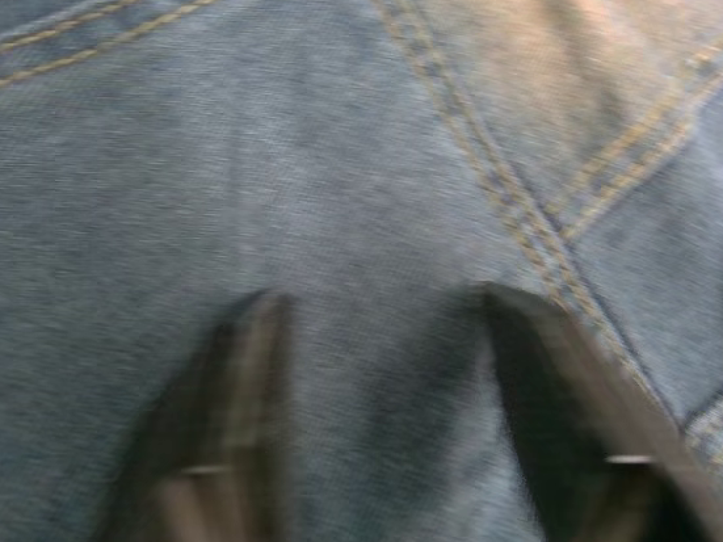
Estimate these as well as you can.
i need the depth for the spot at (659,298)
Use mm. Tell me briefly.
=> The camera depth at the spot at (659,298) is 116mm.
What's the camera's distance to the spot at (92,307)? Use mm. Use a full sentence.
=> Along the camera's viewing axis, the spot at (92,307) is 88mm out.
Estimate the distance that separates the spot at (473,379) and the spot at (222,269). Use mm. Use a full sentence.
=> Measured in 3D, the distance from the spot at (473,379) to the spot at (222,269) is 53mm.
How far is the spot at (92,307) from the spot at (659,298)? Use mm. Use a full sentence.
=> As the crow flies, the spot at (92,307) to the spot at (659,298) is 117mm.
